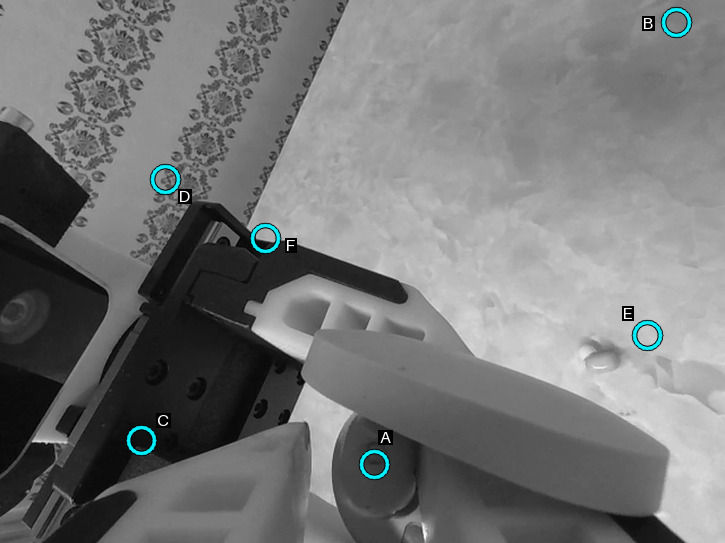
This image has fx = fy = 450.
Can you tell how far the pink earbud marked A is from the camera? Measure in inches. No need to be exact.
4
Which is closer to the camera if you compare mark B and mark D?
mark B
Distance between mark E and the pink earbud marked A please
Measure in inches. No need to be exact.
11
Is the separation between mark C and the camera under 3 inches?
no
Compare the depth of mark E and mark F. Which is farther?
mark F
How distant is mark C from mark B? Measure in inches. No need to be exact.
17
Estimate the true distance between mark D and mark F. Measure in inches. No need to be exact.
6
